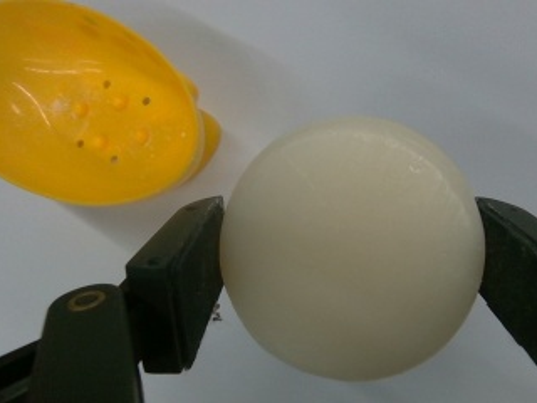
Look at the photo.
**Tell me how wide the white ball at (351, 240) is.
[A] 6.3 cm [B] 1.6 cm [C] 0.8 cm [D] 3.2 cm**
A

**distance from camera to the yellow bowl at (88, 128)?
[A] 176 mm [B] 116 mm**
A

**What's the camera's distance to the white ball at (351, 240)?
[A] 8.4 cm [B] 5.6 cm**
A

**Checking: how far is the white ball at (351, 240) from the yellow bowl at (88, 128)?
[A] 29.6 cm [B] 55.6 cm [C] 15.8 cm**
C

